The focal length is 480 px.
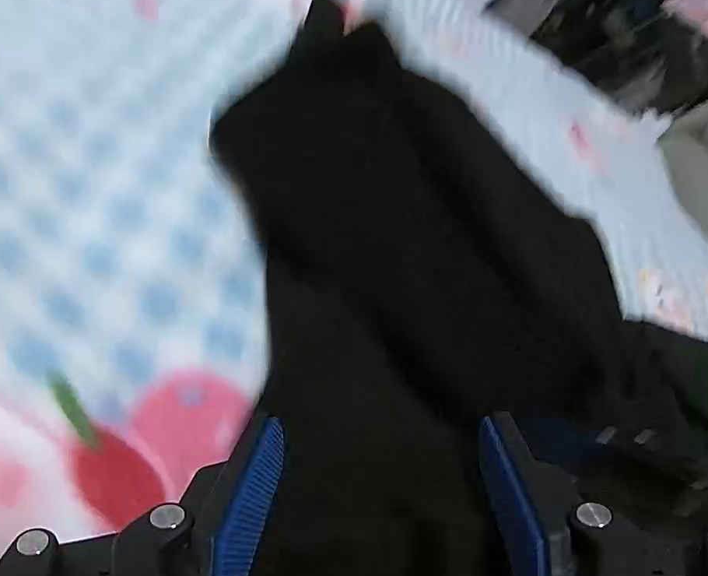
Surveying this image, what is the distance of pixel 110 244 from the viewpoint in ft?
0.606

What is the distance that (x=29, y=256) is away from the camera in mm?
157

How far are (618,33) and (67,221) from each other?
7.600 feet

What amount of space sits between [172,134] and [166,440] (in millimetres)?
169

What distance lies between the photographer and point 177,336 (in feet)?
0.599

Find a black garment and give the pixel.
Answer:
(429, 266)

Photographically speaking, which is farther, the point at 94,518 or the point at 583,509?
the point at 94,518

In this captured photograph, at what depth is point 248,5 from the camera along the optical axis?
0.407m

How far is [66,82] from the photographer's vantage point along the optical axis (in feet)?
0.704

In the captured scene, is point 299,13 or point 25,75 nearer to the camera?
point 25,75

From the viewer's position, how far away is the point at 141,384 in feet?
0.530

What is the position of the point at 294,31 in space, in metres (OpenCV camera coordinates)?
(-0.062, -0.256, 0.429)

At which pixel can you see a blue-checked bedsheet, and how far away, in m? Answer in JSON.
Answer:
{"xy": [1, 134], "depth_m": 0.174}

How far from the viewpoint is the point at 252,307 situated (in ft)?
0.704

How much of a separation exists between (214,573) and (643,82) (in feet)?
8.099

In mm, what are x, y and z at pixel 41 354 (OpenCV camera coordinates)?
(-110, 22, 142)

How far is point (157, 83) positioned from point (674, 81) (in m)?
2.303

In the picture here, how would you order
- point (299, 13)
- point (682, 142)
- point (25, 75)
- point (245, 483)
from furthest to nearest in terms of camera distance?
point (682, 142), point (299, 13), point (25, 75), point (245, 483)

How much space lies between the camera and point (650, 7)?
1.578 meters
